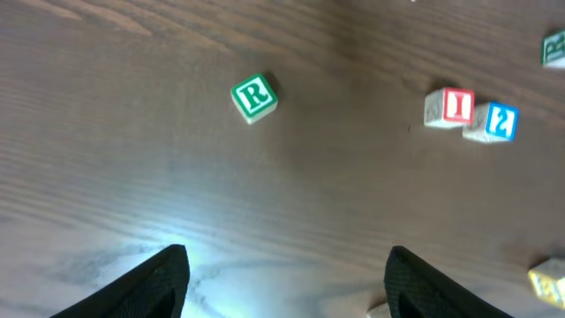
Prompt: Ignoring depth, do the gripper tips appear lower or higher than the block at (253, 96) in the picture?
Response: In the picture, the gripper tips appear lower than the block at (253, 96).

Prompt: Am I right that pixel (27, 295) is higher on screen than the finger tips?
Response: No.

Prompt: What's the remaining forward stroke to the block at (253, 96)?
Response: 16.3 cm or so.

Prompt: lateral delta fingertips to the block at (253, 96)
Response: About 2.5 cm left, I think.

